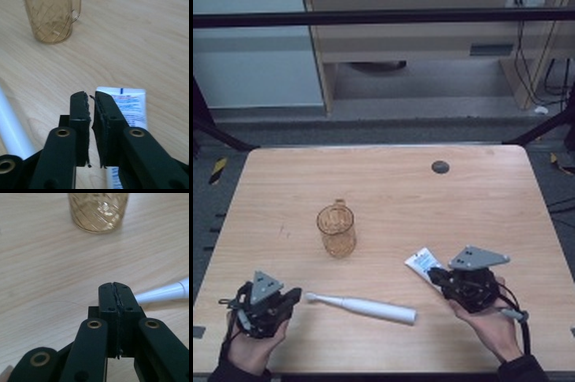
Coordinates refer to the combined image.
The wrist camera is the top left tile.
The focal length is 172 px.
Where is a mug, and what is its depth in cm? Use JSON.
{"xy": [50, 20], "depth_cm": 25.8}
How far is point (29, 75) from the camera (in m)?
0.254
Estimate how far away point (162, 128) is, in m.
0.196
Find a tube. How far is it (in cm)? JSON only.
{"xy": [128, 106], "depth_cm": 19.3}
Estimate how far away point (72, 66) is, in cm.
26.2
